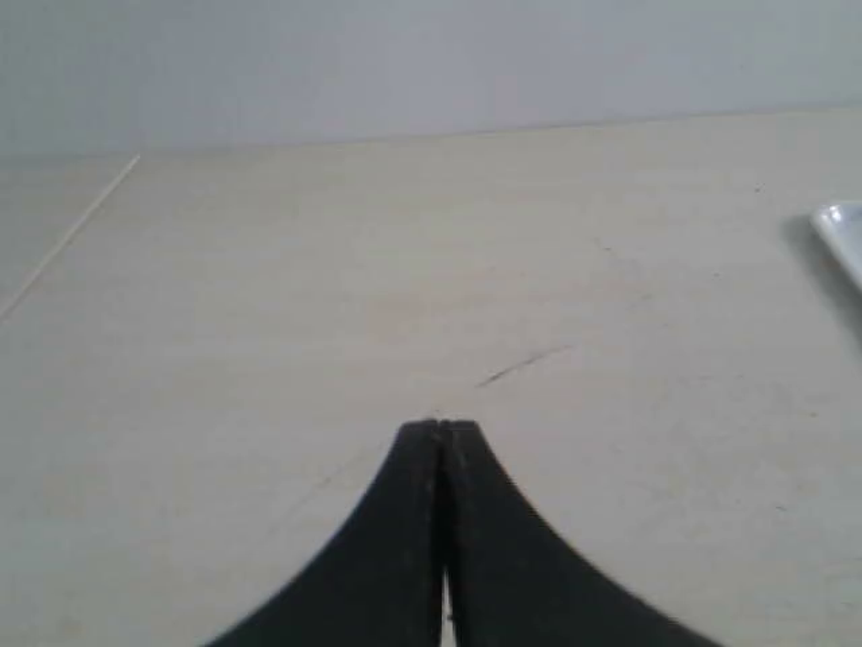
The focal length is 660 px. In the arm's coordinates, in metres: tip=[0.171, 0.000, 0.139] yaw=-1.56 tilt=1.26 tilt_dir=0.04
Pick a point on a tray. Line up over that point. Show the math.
Tray: pixel (842, 236)
Going straight down, the gripper lands: below the picture
Offset right in the picture ~ 0.262 m
Offset up in the picture ~ 0.301 m
Picture right, in the arm's axes = (cos(yaw), sin(yaw)) = (cos(-1.56), sin(-1.56)) = (0.011, -1.000)
Picture up, in the arm's axes = (-sin(yaw), cos(yaw)) = (1.000, 0.011)
Move = offset right * picture right + offset up * picture up = 0.262 * (0.011, -1.000) + 0.301 * (1.000, 0.011) = (0.304, -0.259) m
New position = tip + move = (0.171, 0.000) + (0.304, -0.259) = (0.475, -0.259) m
Length of the move = sqrt(0.304**2 + (-0.259)**2) = 0.399 m
Lined up to begin with (within 0.02 m)? 0.399 >= 0.02, so no
